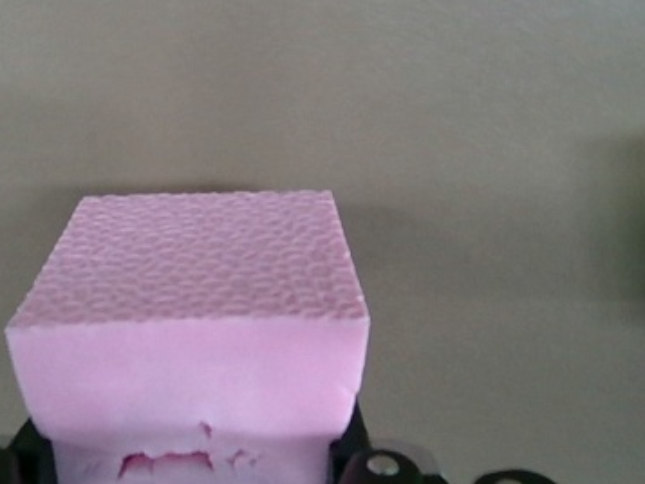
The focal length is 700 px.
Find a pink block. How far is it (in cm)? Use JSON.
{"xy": [188, 333], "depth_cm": 11.3}
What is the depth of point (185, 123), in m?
0.200
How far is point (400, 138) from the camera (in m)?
0.204
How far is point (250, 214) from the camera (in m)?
0.156
